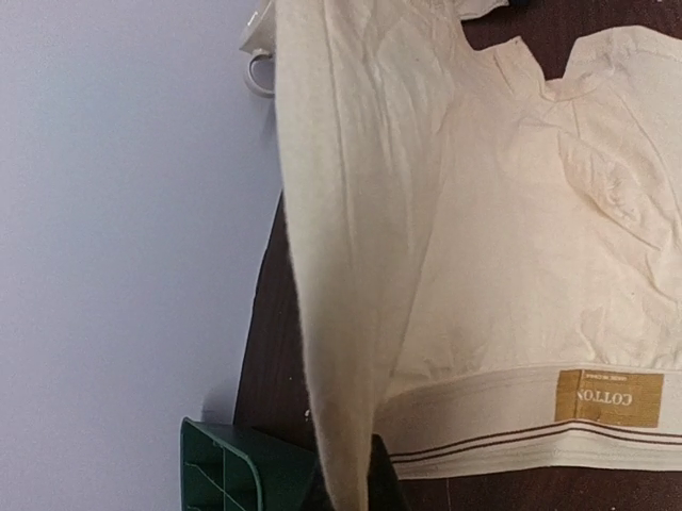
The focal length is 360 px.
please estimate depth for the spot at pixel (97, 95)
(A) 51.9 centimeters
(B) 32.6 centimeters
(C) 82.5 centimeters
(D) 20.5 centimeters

B

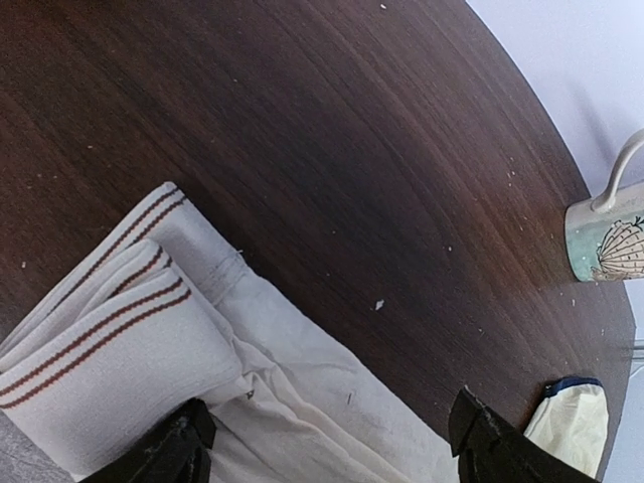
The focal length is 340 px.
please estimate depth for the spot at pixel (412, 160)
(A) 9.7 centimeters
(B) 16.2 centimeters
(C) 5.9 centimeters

B

